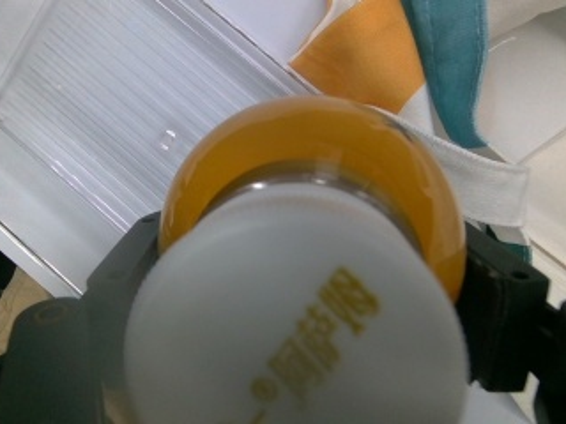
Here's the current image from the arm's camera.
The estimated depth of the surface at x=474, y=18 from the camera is 14.2 cm.
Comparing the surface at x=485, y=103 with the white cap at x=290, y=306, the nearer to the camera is the white cap at x=290, y=306.
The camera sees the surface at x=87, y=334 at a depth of 6.1 cm.
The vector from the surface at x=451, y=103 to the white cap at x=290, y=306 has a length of 13.7 cm.
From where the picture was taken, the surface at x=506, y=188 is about 14.2 cm away.
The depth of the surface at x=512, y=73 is 22.6 cm.
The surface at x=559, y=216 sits 23.2 cm from the camera.
